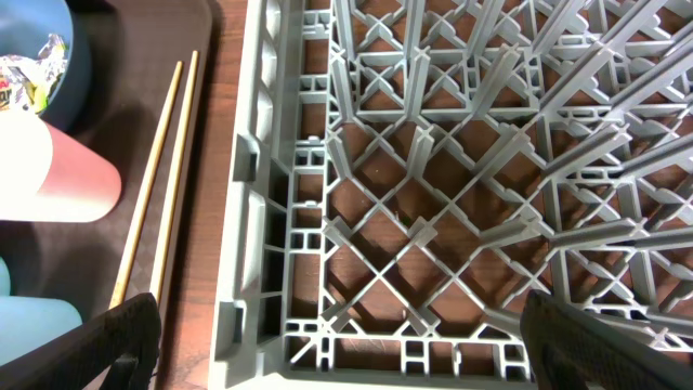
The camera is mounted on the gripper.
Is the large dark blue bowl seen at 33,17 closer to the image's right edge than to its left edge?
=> no
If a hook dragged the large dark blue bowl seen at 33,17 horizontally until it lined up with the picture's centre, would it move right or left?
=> right
